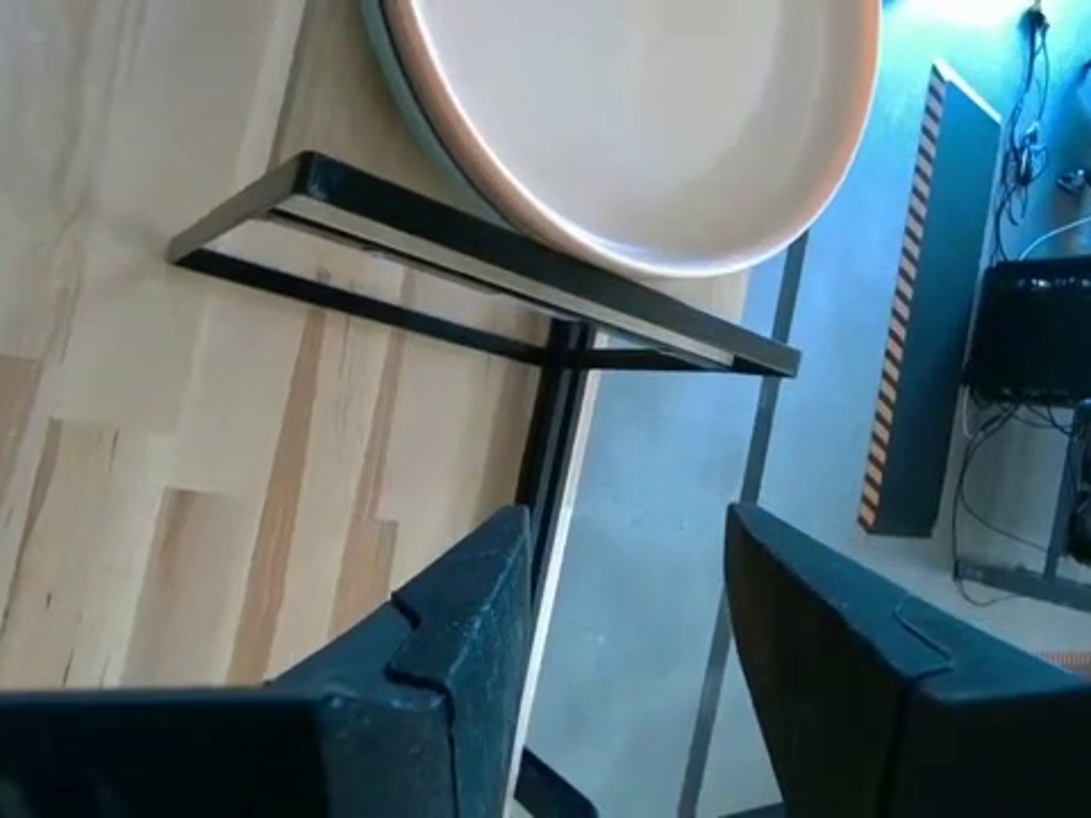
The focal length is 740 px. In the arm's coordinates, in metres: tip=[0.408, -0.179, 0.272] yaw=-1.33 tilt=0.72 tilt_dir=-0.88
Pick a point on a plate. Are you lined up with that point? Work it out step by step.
Plate: pixel (648, 123)
Where the gripper would land if it went straight down: (209, 417)
Offset right in the picture ≈ 0.099 m
Offset up in the picture ≈ 0.103 m
Picture right, in the arm's axes = (cos(yaw), sin(yaw)) = (cos(-1.33), sin(-1.33)) = (0.238, -0.971)
Picture up, in the arm's axes = (-sin(yaw), cos(yaw)) = (0.971, 0.238)
Move = offset right × picture right + offset up × picture up = 0.099 × (0.238, -0.971) + 0.103 × (0.971, 0.238) = (0.124, -0.072) m
Goal = tip + move = (0.408, -0.179) + (0.124, -0.072) = (0.532, -0.251) m
Length of the move = √(0.124² + (-0.072)²) = 0.143 m
Lined up (within 0.02 m)? 0.143 ≥ 0.02, so no
